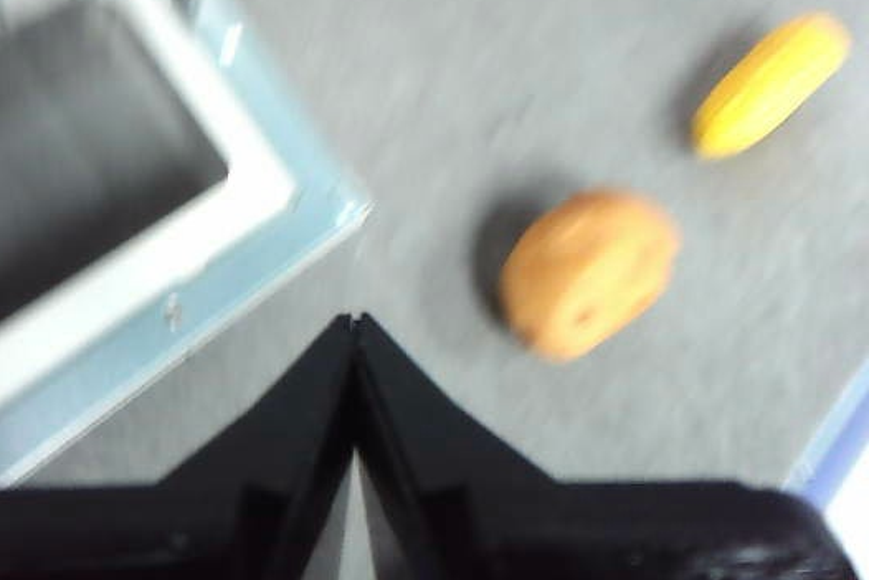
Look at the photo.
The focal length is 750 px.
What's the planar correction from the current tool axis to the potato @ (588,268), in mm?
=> 105 millimetres right; 79 millimetres down.
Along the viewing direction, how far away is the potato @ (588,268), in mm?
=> 334 millimetres.
